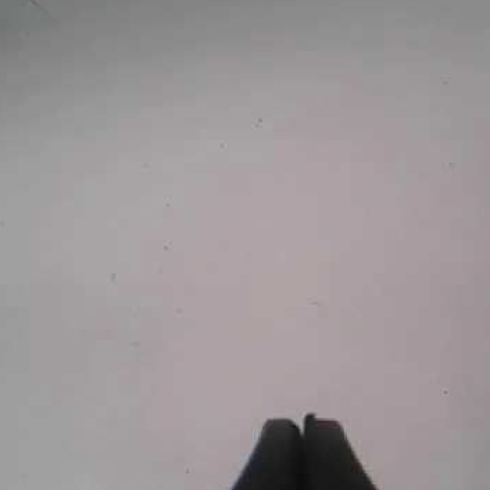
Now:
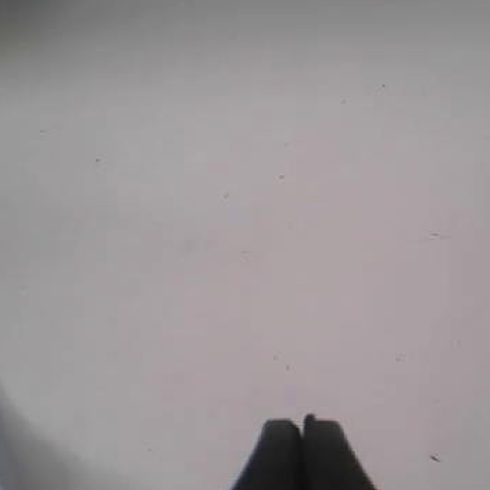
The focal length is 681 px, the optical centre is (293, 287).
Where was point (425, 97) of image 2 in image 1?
[300, 130]
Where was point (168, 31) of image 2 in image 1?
[28, 55]
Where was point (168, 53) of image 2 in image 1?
[32, 88]
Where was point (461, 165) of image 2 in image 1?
[337, 216]
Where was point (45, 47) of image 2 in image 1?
out of view
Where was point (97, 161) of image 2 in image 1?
out of view
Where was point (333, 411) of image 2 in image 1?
out of view
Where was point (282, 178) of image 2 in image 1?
[167, 248]
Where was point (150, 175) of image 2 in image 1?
[34, 258]
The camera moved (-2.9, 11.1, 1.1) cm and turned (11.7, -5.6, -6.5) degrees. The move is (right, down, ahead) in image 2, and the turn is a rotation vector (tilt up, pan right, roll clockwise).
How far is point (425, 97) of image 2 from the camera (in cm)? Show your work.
In image 1: (300, 130)
Lens distortion: small
With the camera's turn undone = (300, 130) rotated by (-11.7, 5.6, 6.5) degrees = (376, 277)
Parallax in y = 277 − 97 = 180 px
Pixels from centre = 277 − 287 = -10 px
Depth = (focal length × move down − pixels from centre × move ahead) / parallax = (681 × 11.1 − (-10) × 1.1) / 180 = (7559.1 − (-11)) / 180 = 7570.1 / 180 = 42.1 cm
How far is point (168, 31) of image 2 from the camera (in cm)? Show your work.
In image 1: (28, 55)
Lens distortion: small
With the camera's turn undone = (28, 55) rotated by (-11.7, 5.6, 6.5) degrees = (131, 184)
Parallax in y = 184 − 31 = 153 px
Pixels from centre = 184 − 287 = -103 px
Depth = (focal length × move down − pixels from centre × move ahead) / parallax = (681 × 11.1 − (-103) × 1.1) / 153 = (7559.1 − (-113.3)) / 153 = 7672.4 / 153 = 50.1 cm
